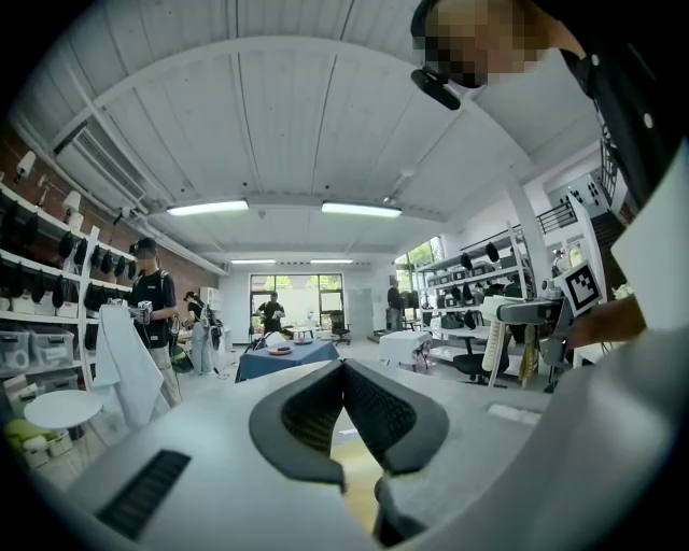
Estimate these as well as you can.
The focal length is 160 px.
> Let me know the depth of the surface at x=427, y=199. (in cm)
263.1 centimeters
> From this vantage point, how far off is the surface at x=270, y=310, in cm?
347.9 centimeters
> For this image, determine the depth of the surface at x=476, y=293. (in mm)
2231 millimeters
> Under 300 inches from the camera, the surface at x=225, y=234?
yes
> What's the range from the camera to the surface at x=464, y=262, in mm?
2165 millimeters
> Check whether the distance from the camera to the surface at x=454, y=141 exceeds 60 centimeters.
yes
